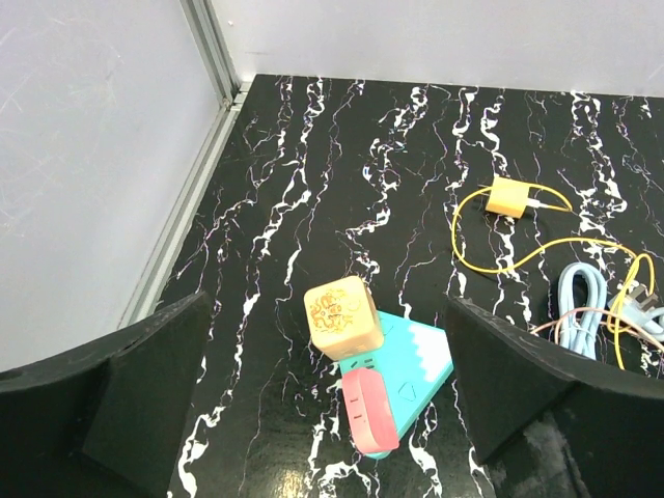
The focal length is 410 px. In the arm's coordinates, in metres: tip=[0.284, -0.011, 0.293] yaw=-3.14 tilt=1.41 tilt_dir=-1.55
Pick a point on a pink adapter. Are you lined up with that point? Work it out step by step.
Pink adapter: at (363, 386)
Spot straight below the gripper: (350, 407)
Error right in the picture ≈ 0.011 m
Error up in the picture ≈ 0.017 m
Picture right, in the arm's axes = (cos(yaw), sin(yaw)) = (cos(-3.14), sin(-3.14)) = (-1.000, -0.002)
Picture up, in the arm's axes = (-sin(yaw), cos(yaw)) = (0.002, -1.000)
Move = error right × picture right + error up × picture up = 0.011 × (-1.000, -0.002) + 0.017 × (0.002, -1.000) = (-0.011, -0.017) m
New position = tip + move = (0.284, -0.011) + (-0.011, -0.017) = (0.273, -0.028) m
Length of the move = √((-0.011)² + (-0.017)²) = 0.02025 m
Lined up (within 0.02 m)? 0.02025 ≥ 0.02, so no
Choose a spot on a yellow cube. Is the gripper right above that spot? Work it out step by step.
Yellow cube: at (342, 315)
Spot straight below the gripper: (350, 407)
Error right in the picture ≈ -0.006 m
Error up in the picture ≈ 0.075 m
Picture right, in the arm's axes = (cos(yaw), sin(yaw)) = (cos(-3.14), sin(-3.14)) = (-1.000, -0.002)
Picture up, in the arm's axes = (-sin(yaw), cos(yaw)) = (0.002, -1.000)
Move = error right × picture right + error up × picture up = -0.006 × (-1.000, -0.002) + 0.075 × (0.002, -1.000) = (0.006, -0.075) m
New position = tip + move = (0.284, -0.011) + (0.006, -0.075) = (0.290, -0.086) m
Length of the move = √(0.006² + (-0.075)²) = 0.075 m
Lined up (within 0.02 m)? 0.075 ≥ 0.02, so no
